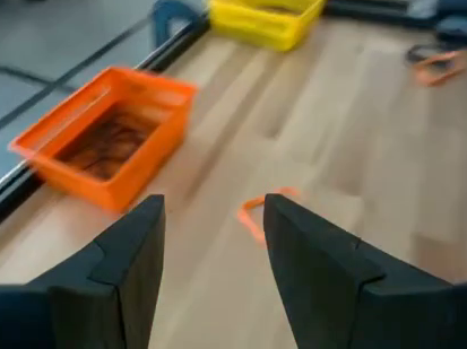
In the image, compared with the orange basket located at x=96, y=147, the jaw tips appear lower.
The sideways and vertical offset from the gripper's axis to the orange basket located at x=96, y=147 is 4 inches left and 3 inches down.
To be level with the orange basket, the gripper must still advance 10 inches.
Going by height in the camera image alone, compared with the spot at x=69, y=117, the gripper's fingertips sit lower.
